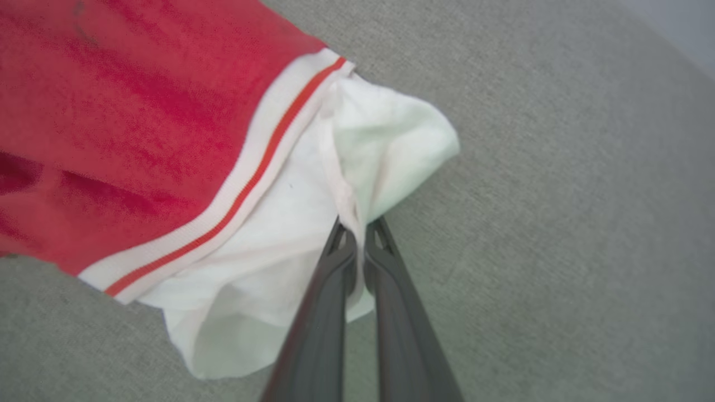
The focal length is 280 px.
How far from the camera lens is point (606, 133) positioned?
0.16m

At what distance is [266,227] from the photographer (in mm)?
128

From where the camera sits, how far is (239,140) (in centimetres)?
13.4

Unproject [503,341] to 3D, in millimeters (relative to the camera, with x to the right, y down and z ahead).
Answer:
(73, 72, 133)

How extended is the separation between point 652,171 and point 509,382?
15.6cm

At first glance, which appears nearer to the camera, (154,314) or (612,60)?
(154,314)

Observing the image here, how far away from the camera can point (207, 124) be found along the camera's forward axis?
5.26 inches

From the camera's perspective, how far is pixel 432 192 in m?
0.14

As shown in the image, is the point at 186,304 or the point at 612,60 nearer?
the point at 186,304

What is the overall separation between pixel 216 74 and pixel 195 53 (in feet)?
0.05

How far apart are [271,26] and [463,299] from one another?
17.0 cm

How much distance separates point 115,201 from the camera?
0.410 feet

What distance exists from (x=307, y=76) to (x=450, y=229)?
10.6 cm

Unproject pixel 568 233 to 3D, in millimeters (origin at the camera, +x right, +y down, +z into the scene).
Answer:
(115, 19, 144)

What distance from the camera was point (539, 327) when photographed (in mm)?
136

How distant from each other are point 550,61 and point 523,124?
0.164 feet

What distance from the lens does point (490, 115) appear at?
0.483ft

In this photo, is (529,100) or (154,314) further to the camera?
(529,100)

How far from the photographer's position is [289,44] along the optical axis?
140 millimetres

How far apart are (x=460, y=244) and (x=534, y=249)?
0.04 m

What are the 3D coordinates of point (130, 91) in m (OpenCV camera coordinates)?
(-0.113, -0.053, 0.131)
